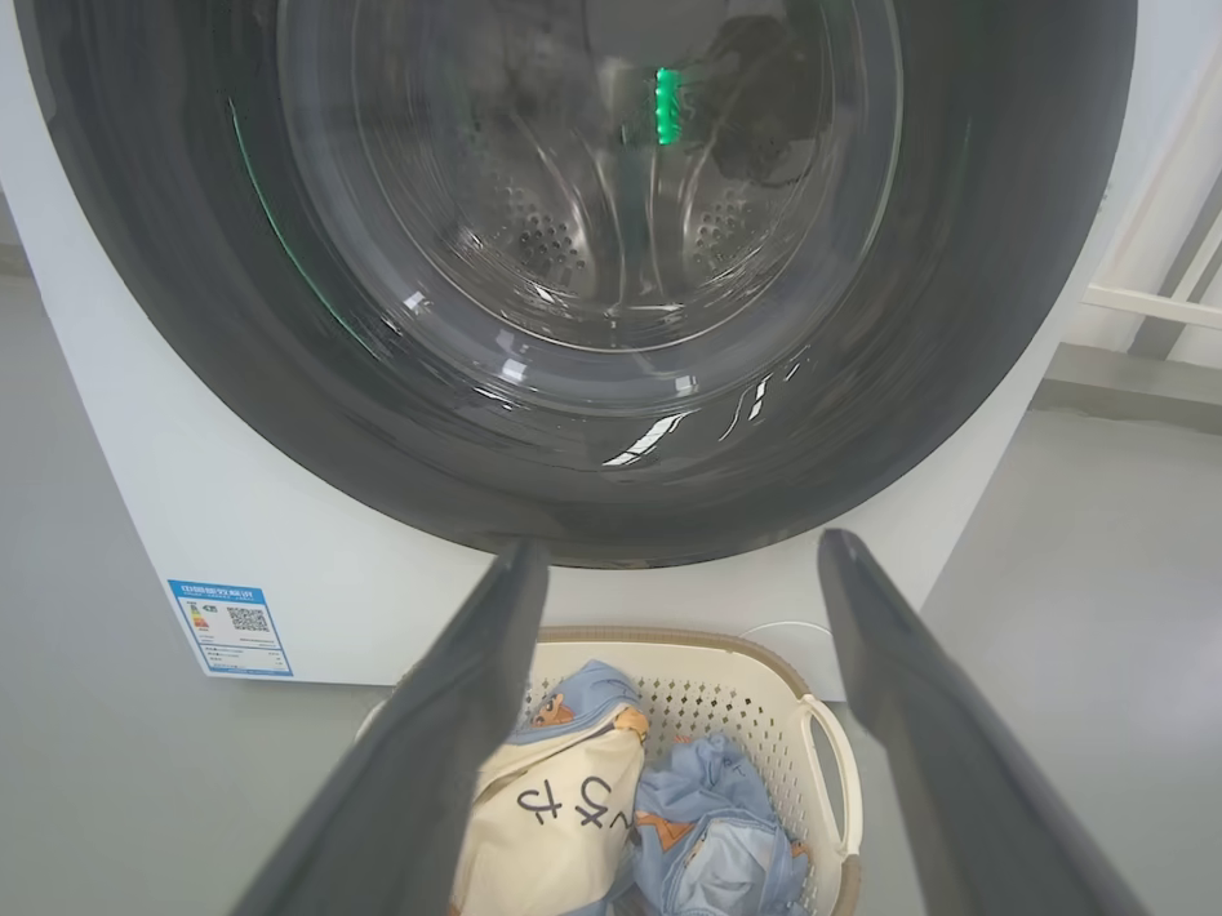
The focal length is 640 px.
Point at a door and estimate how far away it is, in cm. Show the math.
Pixel: (1013, 245)
Endpoints: (123, 278), (1066, 278)
Size in pixels = 1066 - 123 = 943 px
Real size: about 47.2 cm
Depth = focal length * real size / size in pixels = 640 * 47.2 / 943 = 32.0 cm
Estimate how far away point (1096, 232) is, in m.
0.367
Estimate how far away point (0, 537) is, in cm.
61.5
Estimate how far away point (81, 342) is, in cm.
34.6
